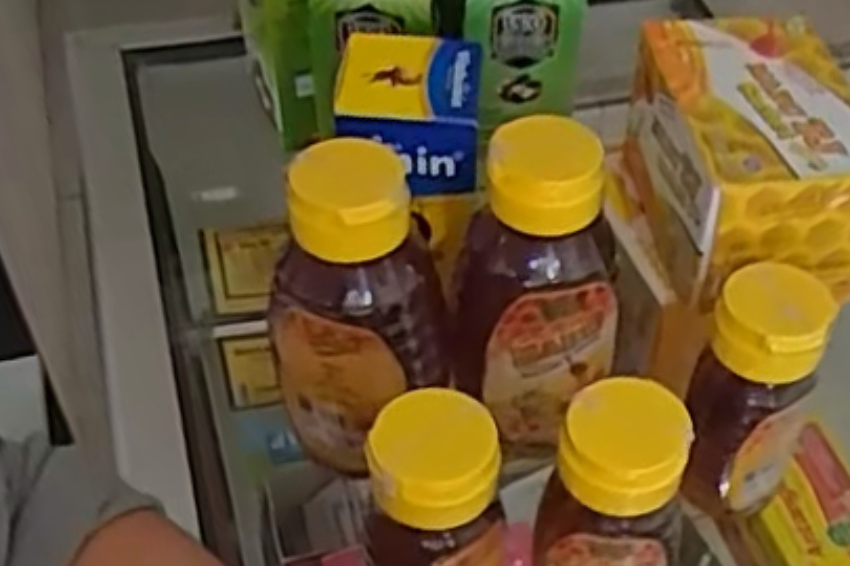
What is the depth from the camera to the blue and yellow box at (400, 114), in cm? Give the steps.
Edges: (413, 35), (413, 196)
Physical span across the view ≈ 6.1 cm
Span in the image = 196 - 35 = 161 px
Focal length ≈ 1170 px
Depth = focal length × physical span / span in the image = 1170 × 6.1 / 161 = 44.3 cm
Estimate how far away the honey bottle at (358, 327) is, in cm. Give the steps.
Edges: (296, 154), (365, 473)
Physical span across the view ≈ 11.6 cm
Span in the image = √((365 - 296)² + (473 - 154)²) = 326 px
Depth = focal length × physical span / span in the image = 1170 × 11.6 / 326 = 41.6 cm
